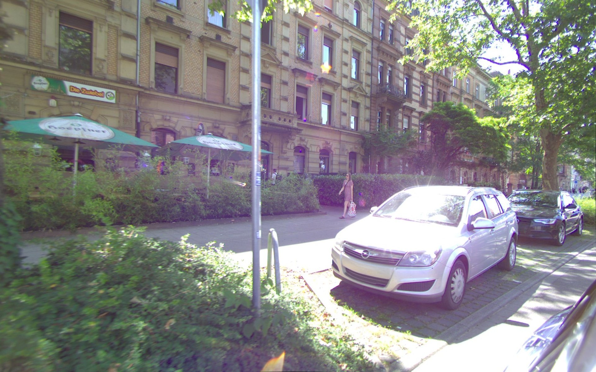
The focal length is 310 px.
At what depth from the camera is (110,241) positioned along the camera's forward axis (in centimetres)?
663

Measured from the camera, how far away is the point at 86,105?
12170 mm

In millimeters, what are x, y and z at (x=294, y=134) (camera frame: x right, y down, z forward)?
(12, -2688, 18028)

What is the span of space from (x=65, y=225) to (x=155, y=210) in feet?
6.62

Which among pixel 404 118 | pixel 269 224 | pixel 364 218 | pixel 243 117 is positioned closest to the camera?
pixel 364 218

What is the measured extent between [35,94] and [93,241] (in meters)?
8.07

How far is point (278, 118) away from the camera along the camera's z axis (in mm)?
17283

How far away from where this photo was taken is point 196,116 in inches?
601

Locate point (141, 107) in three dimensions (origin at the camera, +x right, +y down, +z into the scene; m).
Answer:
(-6.72, -3.16, 13.55)

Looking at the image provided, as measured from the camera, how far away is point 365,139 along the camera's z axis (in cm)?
2355

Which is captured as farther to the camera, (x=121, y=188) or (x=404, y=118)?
(x=404, y=118)

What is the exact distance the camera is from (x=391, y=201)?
531 centimetres

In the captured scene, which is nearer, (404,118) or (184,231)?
(184,231)

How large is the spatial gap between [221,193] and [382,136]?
14924 millimetres

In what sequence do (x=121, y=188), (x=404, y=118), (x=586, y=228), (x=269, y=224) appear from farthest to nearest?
(x=404, y=118)
(x=586, y=228)
(x=269, y=224)
(x=121, y=188)

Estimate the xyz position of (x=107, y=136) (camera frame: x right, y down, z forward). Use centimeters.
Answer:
(-546, -130, 901)

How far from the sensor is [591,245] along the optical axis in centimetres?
841

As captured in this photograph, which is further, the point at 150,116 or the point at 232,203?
the point at 150,116

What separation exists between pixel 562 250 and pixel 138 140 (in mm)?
14967

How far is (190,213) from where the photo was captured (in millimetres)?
9115

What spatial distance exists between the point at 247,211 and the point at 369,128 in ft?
55.4

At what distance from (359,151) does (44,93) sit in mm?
18946

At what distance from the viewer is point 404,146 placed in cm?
2126
